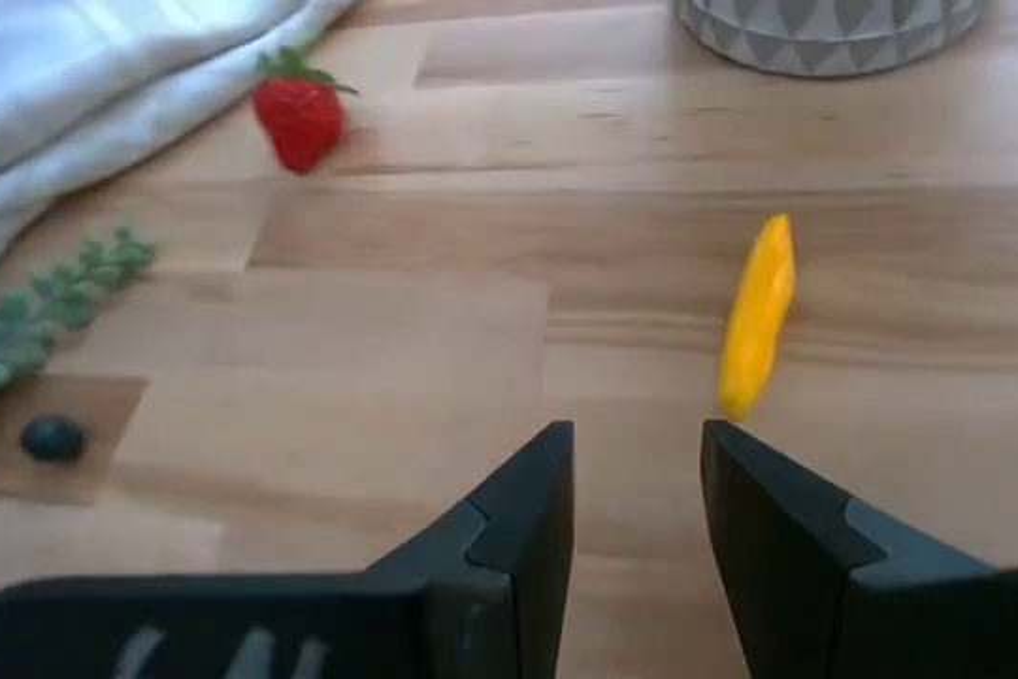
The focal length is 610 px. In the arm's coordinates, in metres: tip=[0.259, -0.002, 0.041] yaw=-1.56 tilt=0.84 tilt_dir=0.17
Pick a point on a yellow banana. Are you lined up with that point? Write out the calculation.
Yellow banana: pixel (768, 281)
Spot straight below the gripper: (671, 511)
Gap right in the picture ≈ 0.033 m
Gap up in the picture ≈ 0.061 m
Picture right, in the arm's axes = (cos(yaw), sin(yaw)) = (cos(-1.56), sin(-1.56)) = (0.011, -1.000)
Picture up, in the arm's axes = (-sin(yaw), cos(yaw)) = (1.000, 0.011)
Move = gap right * picture right + gap up * picture up = 0.033 * (0.011, -1.000) + 0.061 * (1.000, 0.011) = (0.061, -0.032) m
Target = tip + move = (0.259, -0.002) + (0.061, -0.032) = (0.320, -0.034) m
Length of the move = sqrt(0.061^2 + (-0.032)^2) = 0.069 m
Lined up (within 0.02 m)? 0.069 >= 0.02, so no
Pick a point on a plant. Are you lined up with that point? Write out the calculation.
Plant: pixel (21, 323)
Spot straight below the gripper: (671, 511)
Gap right in the picture ≈ -0.223 m
Gap up in the picture ≈ 0.069 m
Picture right, in the arm's axes = (cos(yaw), sin(yaw)) = (cos(-1.56), sin(-1.56)) = (0.011, -1.000)
Picture up, in the arm's axes = (-sin(yaw), cos(yaw)) = (1.000, 0.011)
Move = gap right * picture right + gap up * picture up = -0.223 * (0.011, -1.000) + 0.069 * (1.000, 0.011) = (0.067, 0.224) m
Target = tip + move = (0.259, -0.002) + (0.067, 0.224) = (0.326, 0.222) m
Length of the move = sqrt(0.067^2 + 0.224^2) = 0.234 m
Lined up (within 0.02 m)? 0.234 >= 0.02, so no
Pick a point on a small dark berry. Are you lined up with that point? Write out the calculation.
Small dark berry: pixel (51, 440)
Spot straight below the gripper: (671, 511)
Gap right in the picture ≈ -0.193 m
Gap up in the picture ≈ 0.025 m
Picture right, in the arm's axes = (cos(yaw), sin(yaw)) = (cos(-1.56), sin(-1.56)) = (0.011, -1.000)
Picture up, in the arm's axes = (-sin(yaw), cos(yaw)) = (1.000, 0.011)
Move = gap right * picture right + gap up * picture up = -0.193 * (0.011, -1.000) + 0.025 * (1.000, 0.011) = (0.023, 0.193) m
Target = tip + move = (0.259, -0.002) + (0.023, 0.193) = (0.282, 0.191) m
Length of the move = sqrt(0.023^2 + 0.193^2) = 0.194 m
Lined up (within 0.02 m)? 0.194 >= 0.02, so no
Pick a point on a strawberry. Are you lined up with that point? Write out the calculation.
Strawberry: pixel (298, 106)
Spot straight below the gripper: (671, 511)
Gap right in the picture ≈ -0.128 m
Gap up in the picture ≈ 0.149 m
Picture right, in the arm's axes = (cos(yaw), sin(yaw)) = (cos(-1.56), sin(-1.56)) = (0.011, -1.000)
Picture up, in the arm's axes = (-sin(yaw), cos(yaw)) = (1.000, 0.011)
Move = gap right * picture right + gap up * picture up = -0.128 * (0.011, -1.000) + 0.149 * (1.000, 0.011) = (0.148, 0.130) m
Target = tip + move = (0.259, -0.002) + (0.148, 0.130) = (0.407, 0.128) m
Length of the move = sqrt(0.148^2 + 0.130^2) = 0.197 m
Lined up (within 0.02 m)? 0.197 >= 0.02, so no
